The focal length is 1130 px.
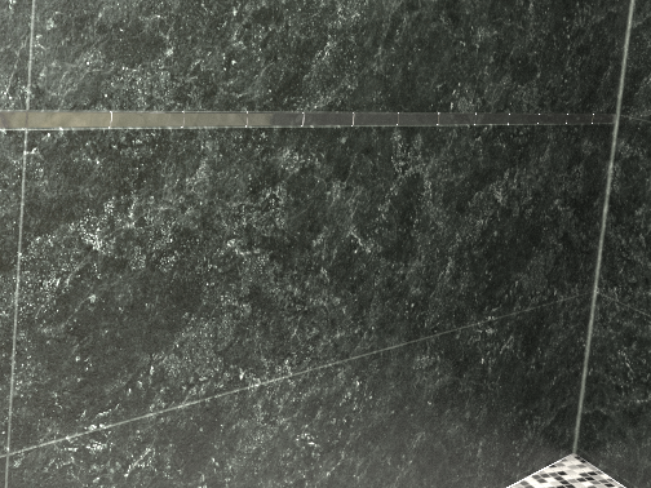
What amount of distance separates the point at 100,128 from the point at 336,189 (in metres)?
0.60

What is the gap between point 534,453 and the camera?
3.31 meters

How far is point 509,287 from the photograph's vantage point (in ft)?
9.91

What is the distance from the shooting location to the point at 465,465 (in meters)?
3.03

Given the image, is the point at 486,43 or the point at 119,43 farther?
the point at 486,43

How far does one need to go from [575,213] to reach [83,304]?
1.63 metres

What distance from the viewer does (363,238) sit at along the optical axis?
8.27 feet

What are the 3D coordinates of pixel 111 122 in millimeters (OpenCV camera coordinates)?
(-340, -203, 1984)

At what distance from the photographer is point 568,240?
321 cm

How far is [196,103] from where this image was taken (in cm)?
210

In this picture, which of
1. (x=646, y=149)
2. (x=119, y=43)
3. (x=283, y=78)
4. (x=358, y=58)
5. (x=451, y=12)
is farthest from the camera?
(x=646, y=149)

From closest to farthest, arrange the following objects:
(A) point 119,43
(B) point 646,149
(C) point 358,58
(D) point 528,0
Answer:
(A) point 119,43, (C) point 358,58, (D) point 528,0, (B) point 646,149

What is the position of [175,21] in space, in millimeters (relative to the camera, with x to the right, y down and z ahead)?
(-249, -382, 2031)

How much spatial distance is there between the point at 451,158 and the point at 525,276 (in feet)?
1.74

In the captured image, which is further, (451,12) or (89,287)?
(451,12)

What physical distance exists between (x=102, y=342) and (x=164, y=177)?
0.30 m

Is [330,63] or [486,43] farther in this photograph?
[486,43]

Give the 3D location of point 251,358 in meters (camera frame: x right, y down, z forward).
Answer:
(-0.14, 0.22, 2.34)

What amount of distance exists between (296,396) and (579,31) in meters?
1.30

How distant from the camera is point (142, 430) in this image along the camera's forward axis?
2177 mm

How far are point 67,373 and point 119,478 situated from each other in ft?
0.81

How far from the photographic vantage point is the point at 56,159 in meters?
1.93

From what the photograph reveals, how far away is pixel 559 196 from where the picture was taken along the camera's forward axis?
10.3 ft
